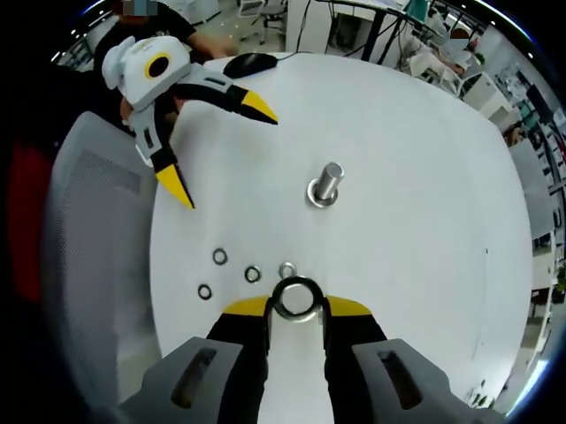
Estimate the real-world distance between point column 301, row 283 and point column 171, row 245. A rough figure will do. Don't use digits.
Seventeen centimetres
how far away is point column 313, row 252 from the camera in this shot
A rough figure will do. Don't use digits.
Twenty-one centimetres
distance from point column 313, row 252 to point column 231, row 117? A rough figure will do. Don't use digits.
Twenty-three centimetres
